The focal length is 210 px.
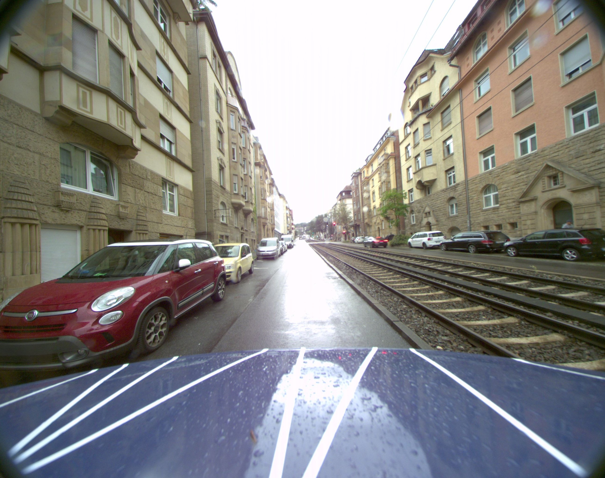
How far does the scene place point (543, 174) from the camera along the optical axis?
548 inches

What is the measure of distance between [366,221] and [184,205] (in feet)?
147

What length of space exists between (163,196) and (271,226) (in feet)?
114

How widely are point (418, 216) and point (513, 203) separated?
1341 cm

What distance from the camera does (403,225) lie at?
1443 inches

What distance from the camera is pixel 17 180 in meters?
5.15

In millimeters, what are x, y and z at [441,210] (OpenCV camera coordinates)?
(15945, -3582, 24489)

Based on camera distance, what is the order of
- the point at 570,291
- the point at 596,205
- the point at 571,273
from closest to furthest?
the point at 570,291
the point at 571,273
the point at 596,205

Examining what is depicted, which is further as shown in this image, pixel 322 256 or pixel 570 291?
pixel 322 256

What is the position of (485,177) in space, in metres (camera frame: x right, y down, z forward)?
(15.85, -5.55, 18.55)

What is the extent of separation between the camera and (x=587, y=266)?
865 centimetres

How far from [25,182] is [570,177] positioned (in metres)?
24.0

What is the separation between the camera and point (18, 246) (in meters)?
4.99

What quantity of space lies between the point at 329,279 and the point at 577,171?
16258 millimetres

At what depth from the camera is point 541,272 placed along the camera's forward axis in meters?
7.85

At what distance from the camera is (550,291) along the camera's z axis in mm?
5847

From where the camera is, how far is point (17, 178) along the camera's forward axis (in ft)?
16.9

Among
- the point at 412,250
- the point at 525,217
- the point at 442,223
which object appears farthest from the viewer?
the point at 442,223

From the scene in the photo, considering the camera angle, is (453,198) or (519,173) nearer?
(519,173)

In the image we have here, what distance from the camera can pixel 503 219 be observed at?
1712cm

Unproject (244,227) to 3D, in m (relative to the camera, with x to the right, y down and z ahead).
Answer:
(-6.92, -1.61, 24.75)

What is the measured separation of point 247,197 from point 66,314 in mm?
23810

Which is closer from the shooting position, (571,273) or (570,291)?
(570,291)
